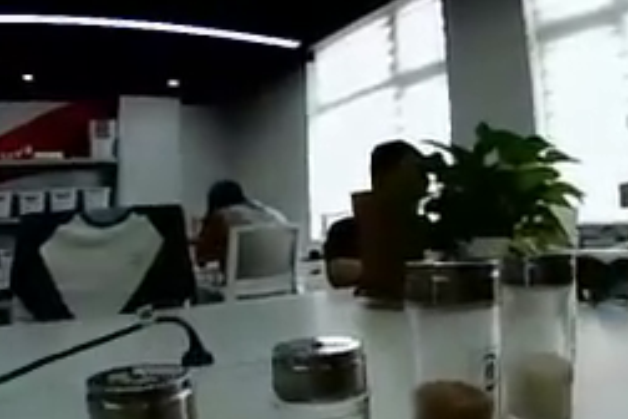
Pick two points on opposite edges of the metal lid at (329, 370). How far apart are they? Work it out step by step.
Physical size ≈ 4.1 cm
Endpoints: (272, 370), (365, 370)
Size in pixels = 365 − 272 = 93 px
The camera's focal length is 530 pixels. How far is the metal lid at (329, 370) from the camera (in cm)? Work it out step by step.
Depth = focal length × physical size ÷ size in pixels = 530 × 4.1 ÷ 93 = 23.4 cm
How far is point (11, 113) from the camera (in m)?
4.04
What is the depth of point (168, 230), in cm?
119.2
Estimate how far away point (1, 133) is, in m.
3.99
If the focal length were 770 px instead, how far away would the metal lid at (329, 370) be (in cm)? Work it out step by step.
Depth = focal length × physical size ÷ size in pixels = 770 × 4.1 ÷ 93 = 33.9 cm
